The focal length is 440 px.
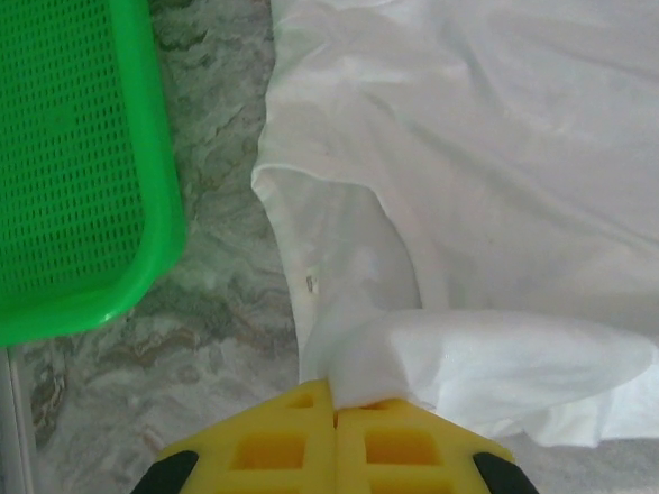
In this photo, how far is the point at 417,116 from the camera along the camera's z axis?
32.7cm

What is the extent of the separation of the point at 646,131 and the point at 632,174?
31mm

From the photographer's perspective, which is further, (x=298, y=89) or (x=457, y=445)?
(x=298, y=89)

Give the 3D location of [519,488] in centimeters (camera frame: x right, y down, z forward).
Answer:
(2.4, 3.0, 5.5)

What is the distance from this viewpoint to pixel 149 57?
0.318 metres

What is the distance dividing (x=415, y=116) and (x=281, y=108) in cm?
10.5

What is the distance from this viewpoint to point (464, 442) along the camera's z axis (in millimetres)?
66

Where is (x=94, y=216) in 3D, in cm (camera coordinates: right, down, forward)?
(-19.4, -2.6, 36.2)

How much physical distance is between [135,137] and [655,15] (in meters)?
0.358

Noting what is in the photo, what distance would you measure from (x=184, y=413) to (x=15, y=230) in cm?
21.7

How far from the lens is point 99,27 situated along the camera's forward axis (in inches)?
14.93

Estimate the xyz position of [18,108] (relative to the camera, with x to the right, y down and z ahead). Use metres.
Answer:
(-0.277, -0.123, 0.386)

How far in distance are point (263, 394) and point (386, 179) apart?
0.609 feet

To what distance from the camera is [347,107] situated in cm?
33.7

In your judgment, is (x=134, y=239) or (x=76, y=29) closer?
(x=134, y=239)

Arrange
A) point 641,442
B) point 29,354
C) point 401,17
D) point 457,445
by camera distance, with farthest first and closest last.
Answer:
1. point 29,354
2. point 401,17
3. point 641,442
4. point 457,445

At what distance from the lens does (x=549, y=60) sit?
31.3cm

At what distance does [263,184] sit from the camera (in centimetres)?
34.5

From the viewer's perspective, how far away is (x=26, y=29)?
0.393 metres

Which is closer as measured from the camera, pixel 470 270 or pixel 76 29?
pixel 470 270

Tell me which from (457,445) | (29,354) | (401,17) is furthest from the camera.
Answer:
(29,354)

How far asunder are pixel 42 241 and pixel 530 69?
412mm

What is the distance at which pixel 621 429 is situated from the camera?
26.9cm
